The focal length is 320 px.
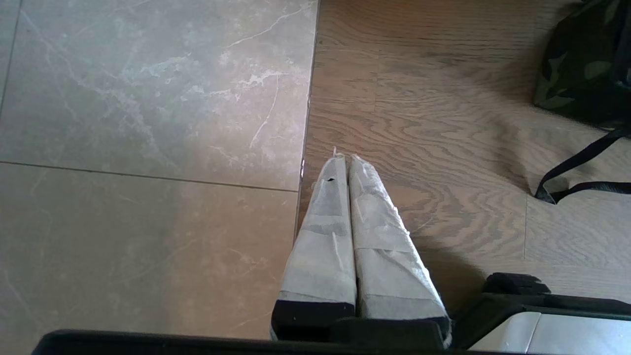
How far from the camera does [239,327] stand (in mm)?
579

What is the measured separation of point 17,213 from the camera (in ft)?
2.006

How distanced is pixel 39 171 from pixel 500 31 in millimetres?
962

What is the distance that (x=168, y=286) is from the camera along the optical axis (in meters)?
0.589

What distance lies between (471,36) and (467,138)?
211mm

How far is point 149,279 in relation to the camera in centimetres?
59.1

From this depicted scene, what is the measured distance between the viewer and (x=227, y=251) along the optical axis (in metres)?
0.594

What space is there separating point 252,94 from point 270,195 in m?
0.202

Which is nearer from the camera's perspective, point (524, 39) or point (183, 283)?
point (183, 283)

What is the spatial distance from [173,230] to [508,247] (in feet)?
2.100

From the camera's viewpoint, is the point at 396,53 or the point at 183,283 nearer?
the point at 183,283

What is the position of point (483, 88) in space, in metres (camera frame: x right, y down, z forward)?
(0.329, -0.188, 0.630)

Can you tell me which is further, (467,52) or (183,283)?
(467,52)

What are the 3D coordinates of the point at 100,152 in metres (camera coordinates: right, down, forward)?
(-0.426, -0.060, 0.612)

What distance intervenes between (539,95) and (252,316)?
2.255 feet

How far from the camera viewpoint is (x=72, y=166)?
61.1 cm

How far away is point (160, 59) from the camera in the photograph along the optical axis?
2.065 feet

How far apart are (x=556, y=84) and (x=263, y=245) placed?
607 mm

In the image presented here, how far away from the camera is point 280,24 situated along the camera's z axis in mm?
640

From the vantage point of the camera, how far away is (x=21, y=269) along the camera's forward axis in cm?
60.4

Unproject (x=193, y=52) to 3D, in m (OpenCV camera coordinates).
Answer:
(-0.252, -0.262, 0.632)
